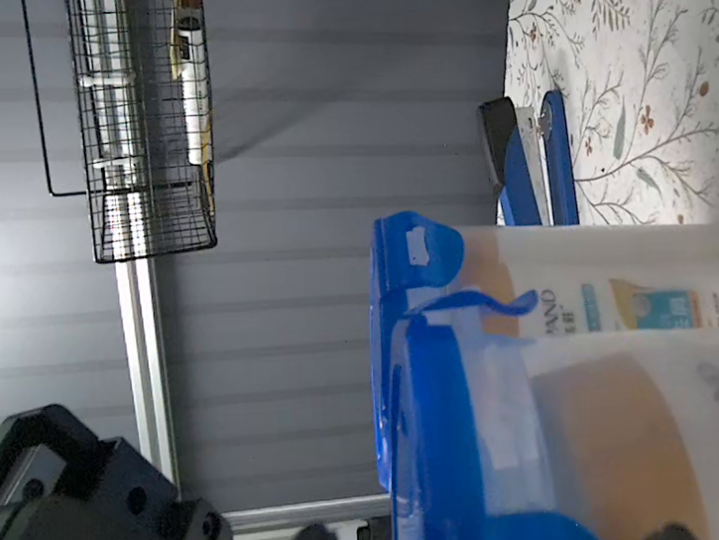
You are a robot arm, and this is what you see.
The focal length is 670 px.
**Question:** From this vantage point, how far off is the point at (95,471)?
**Answer:** 19.2 cm

**Question:** I want to know how far the point at (214,71) is from the camera.
**Answer:** 68.4 cm

**Question:** If you measured straight from the point at (397,270) to the point at (390,301) with a ruler, what would you get?
**Answer:** 1.1 cm

**Question:** Tell which is farther away: the point at (568,200) or the point at (397,270).
**Answer:** the point at (568,200)

**Question:** Would you say the point at (547,42) sits under 40 cm away from the camera? Write 1 for yes and 0 for no.
**Answer:** 0

**Question:** What depth does the camera see the point at (566,296) at?
**Answer:** 21.8 cm

**Question:** how far is the point at (566,296) from the point at (547,42) in real life
**Answer:** 32.8 cm

**Question:** Is the point at (390,301) more distant from the camera than 30 cm? Write 1 for yes and 0 for no.
**Answer:** 0

